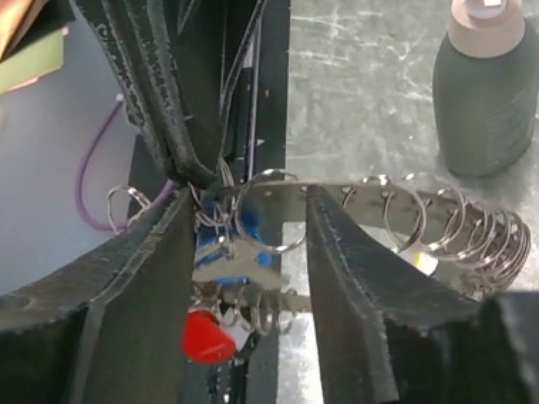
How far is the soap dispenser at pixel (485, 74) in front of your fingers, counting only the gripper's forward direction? 0.180 m.
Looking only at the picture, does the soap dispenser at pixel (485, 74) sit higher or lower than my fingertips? In the picture, the soap dispenser at pixel (485, 74) appears higher than the fingertips.
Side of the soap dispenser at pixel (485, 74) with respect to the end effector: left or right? Right, judging by the image.
